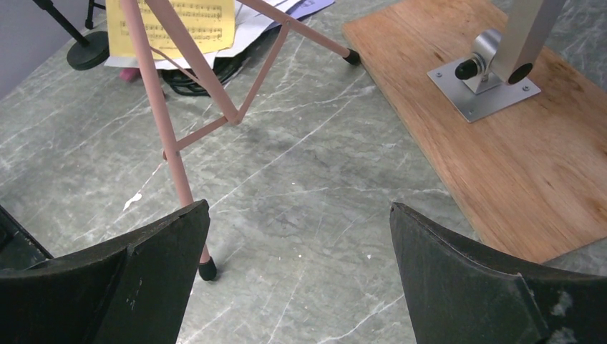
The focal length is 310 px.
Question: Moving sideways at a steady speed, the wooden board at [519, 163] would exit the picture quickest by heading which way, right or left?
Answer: right

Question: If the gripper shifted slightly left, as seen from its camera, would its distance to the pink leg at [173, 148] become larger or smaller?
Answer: smaller

